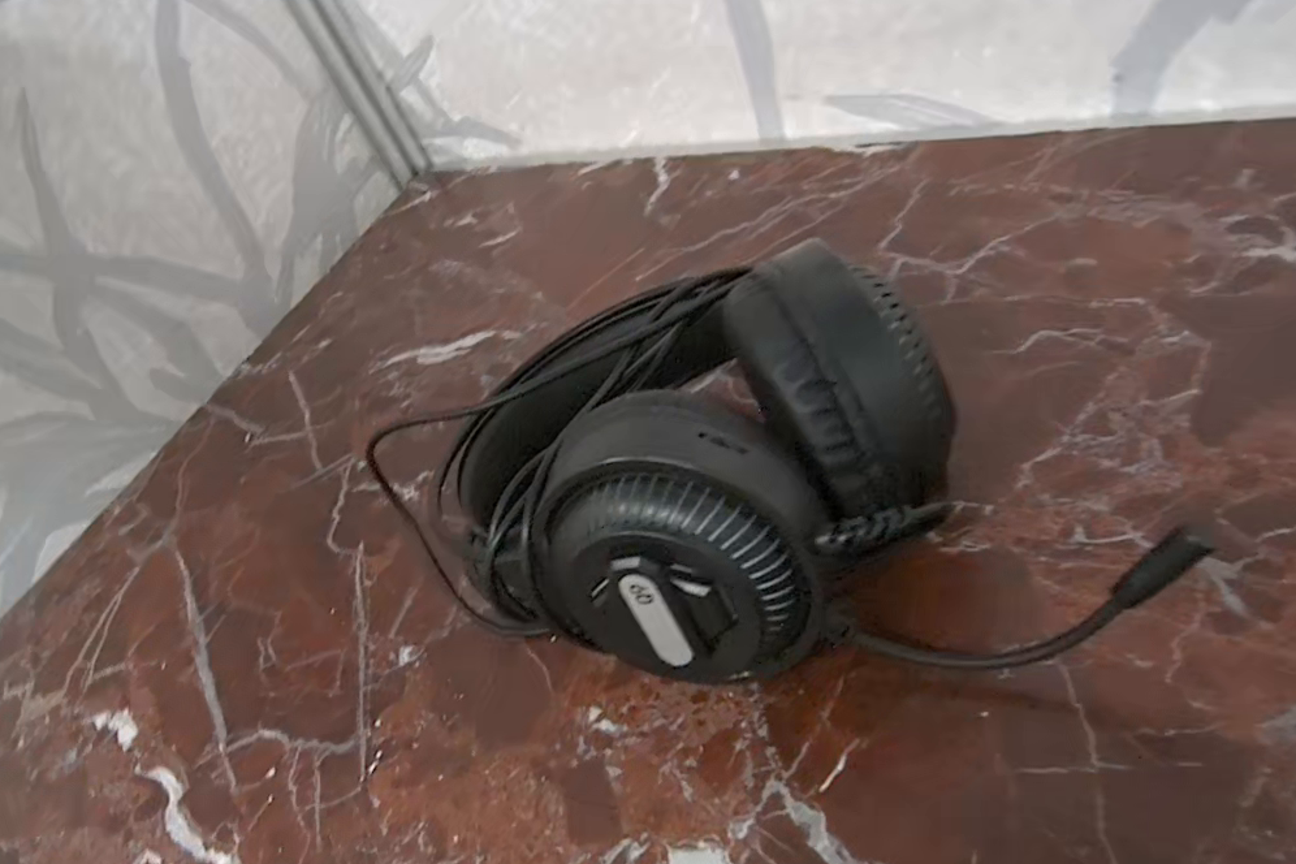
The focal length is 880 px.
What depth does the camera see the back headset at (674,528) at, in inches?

The back headset at (674,528) is at a depth of 10.3 in.

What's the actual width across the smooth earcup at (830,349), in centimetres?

From the image, the width of the smooth earcup at (830,349) is estimated at 5.2 cm.

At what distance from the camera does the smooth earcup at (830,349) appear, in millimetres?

Seen from the camera, the smooth earcup at (830,349) lies at a depth of 269 mm.

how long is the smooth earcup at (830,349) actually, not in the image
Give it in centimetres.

The physical length of the smooth earcup at (830,349) comes to roughly 8.6 cm.

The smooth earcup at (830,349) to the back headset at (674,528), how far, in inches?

The Euclidean distance from the smooth earcup at (830,349) to the back headset at (674,528) measures 2.8 in.

